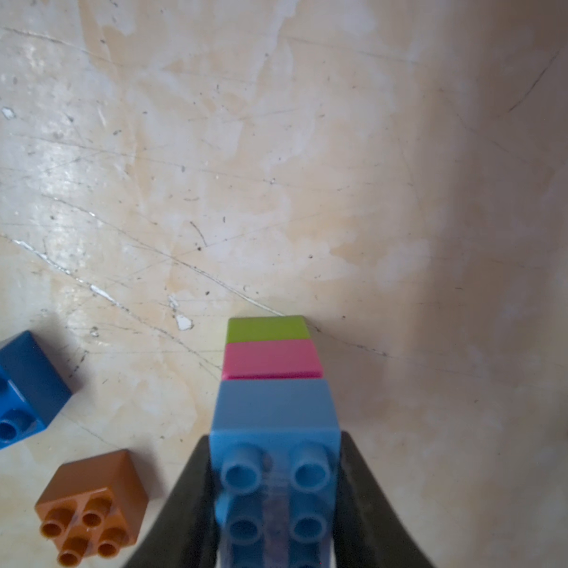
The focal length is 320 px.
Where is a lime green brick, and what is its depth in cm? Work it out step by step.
Location: (267, 329)
Edges: (227, 331), (306, 326)
Apparent size = √((306 - 227)² + (331 - 326)²) = 79 px
True size ≈ 3.1 cm
Depth = focal length × true size / apparent size = 320 × 3.1 / 79 = 12.6 cm
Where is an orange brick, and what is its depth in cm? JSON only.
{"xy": [94, 497], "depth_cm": 13.1}
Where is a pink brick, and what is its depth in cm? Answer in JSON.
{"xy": [270, 359], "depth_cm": 10.3}
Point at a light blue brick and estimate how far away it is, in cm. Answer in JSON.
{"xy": [274, 408], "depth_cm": 8.1}
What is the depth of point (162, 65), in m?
0.106
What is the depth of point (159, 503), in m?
0.158
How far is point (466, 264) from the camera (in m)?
0.134
